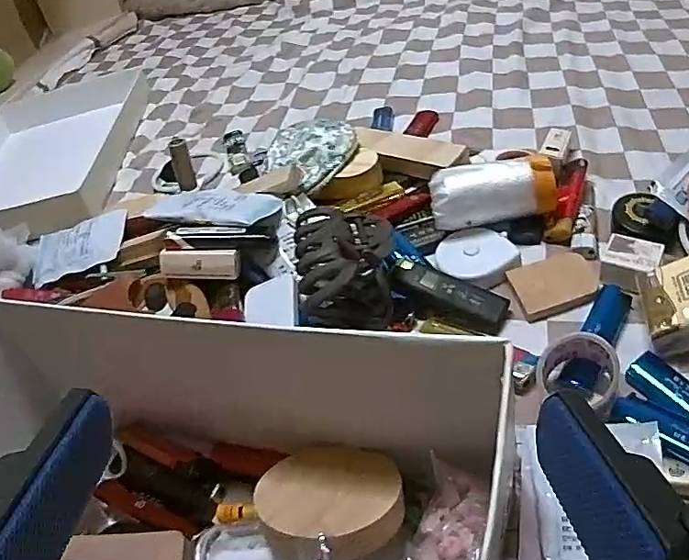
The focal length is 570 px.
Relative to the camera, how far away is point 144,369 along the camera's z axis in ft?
0.913

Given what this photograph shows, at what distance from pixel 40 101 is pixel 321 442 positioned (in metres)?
0.750

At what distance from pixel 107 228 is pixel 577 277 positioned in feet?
1.252

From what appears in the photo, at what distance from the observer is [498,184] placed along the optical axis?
37.4 centimetres

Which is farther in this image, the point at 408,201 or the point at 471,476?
the point at 408,201

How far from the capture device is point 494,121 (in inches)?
19.81

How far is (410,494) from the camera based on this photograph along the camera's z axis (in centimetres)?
25.8

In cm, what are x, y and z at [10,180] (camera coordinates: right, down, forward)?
(-45.5, -13.0, 66.8)

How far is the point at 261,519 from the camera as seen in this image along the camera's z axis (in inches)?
8.90

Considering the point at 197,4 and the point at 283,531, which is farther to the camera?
the point at 197,4

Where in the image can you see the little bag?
[451, 528]

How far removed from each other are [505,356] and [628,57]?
51.4 centimetres

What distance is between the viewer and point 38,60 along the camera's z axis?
1021 millimetres

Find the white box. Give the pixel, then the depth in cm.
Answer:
[250,372], 24.7 cm

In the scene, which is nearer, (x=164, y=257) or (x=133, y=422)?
(x=133, y=422)

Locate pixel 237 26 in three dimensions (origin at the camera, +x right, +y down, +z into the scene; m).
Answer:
(-0.185, -0.438, 0.901)

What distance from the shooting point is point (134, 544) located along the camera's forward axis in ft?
0.805

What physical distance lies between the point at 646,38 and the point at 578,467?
64.4 centimetres

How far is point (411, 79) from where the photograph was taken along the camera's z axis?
60.9 cm
